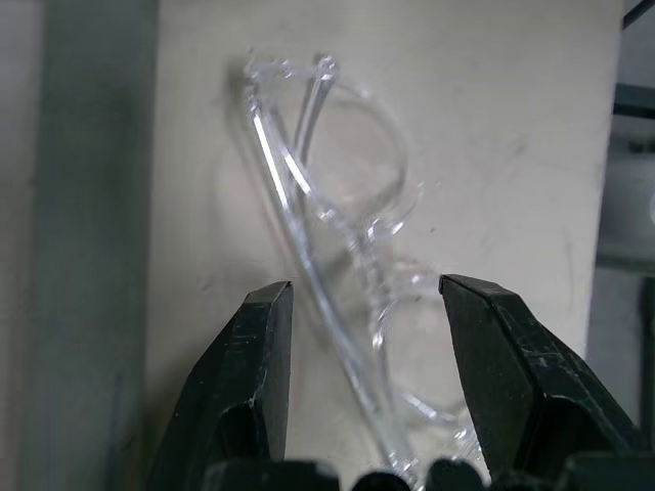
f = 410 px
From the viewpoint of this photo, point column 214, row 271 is 4.9 in away.
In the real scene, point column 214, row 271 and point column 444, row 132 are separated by 3.6 in, point to point.
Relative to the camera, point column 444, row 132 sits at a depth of 5.5 in.
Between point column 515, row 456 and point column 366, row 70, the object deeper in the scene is point column 366, row 70.
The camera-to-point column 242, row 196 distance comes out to 5.0 in.
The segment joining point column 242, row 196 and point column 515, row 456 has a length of 3.8 in.
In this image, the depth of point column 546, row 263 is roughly 5.5 in.
